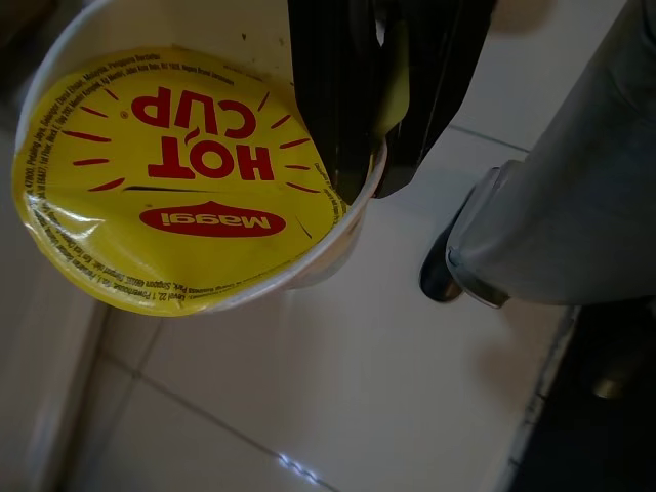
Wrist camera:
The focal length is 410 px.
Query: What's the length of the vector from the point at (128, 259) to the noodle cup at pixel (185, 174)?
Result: 3.2 cm
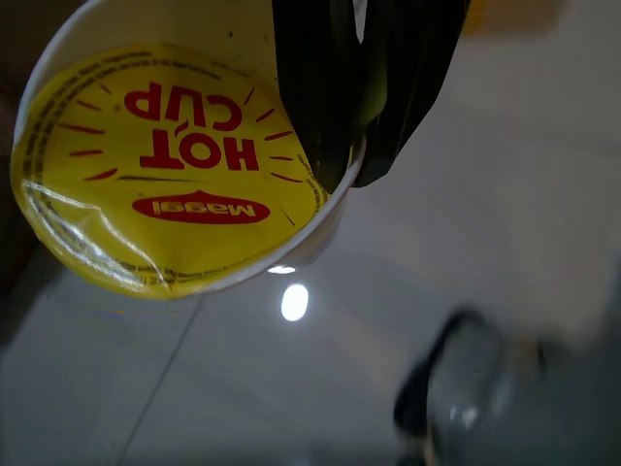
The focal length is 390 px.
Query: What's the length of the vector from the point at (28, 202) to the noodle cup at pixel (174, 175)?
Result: 3.5 cm
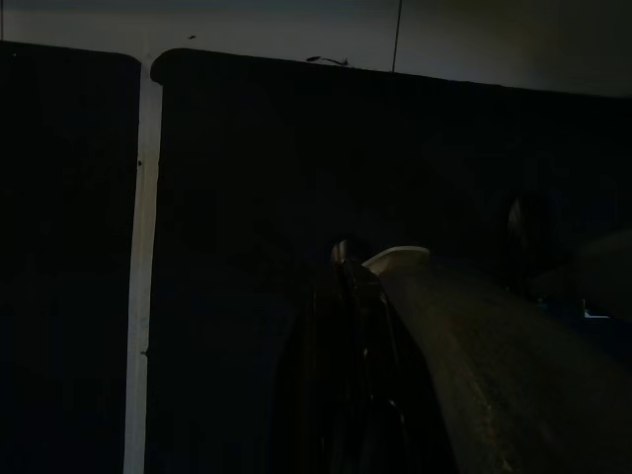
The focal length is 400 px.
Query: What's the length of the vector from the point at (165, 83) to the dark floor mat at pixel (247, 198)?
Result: 20.6 cm
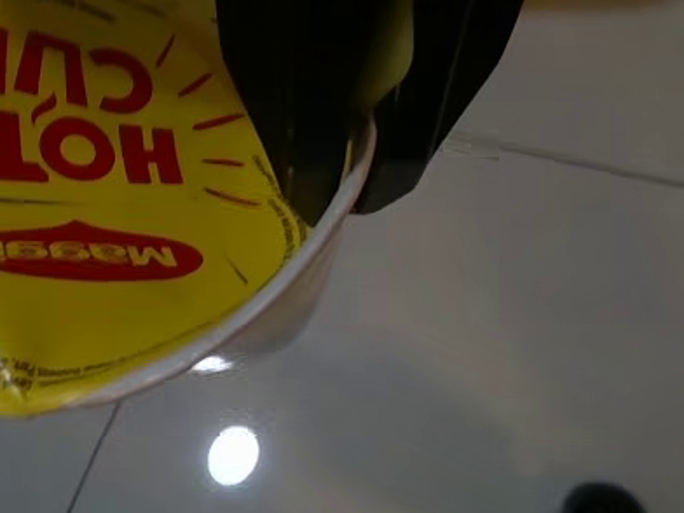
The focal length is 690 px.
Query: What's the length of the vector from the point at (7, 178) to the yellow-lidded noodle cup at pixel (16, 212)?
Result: 0.7 cm
